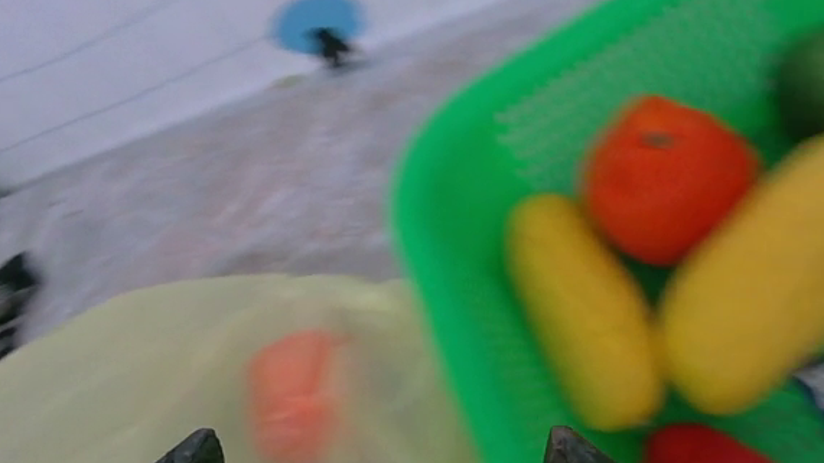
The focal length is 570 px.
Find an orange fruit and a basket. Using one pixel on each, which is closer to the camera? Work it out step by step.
Orange fruit: pixel (665, 172), depth ≈ 23.5 cm
Basket: pixel (459, 237), depth ≈ 26.6 cm
Compare the depths: 23.5 < 26.6
Answer: orange fruit
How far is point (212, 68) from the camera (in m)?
0.57
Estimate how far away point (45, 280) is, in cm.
58.1
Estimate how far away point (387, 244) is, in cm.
38.0
